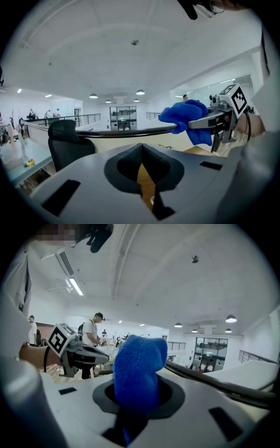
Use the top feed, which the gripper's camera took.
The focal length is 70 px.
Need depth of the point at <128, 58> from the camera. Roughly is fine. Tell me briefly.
The distance from the camera to the point at <128, 58> is 2.4 m.
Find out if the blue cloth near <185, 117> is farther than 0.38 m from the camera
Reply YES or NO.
NO
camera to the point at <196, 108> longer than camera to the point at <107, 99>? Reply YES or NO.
NO
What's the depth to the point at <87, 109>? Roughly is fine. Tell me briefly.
The point at <87, 109> is at a depth of 4.3 m.
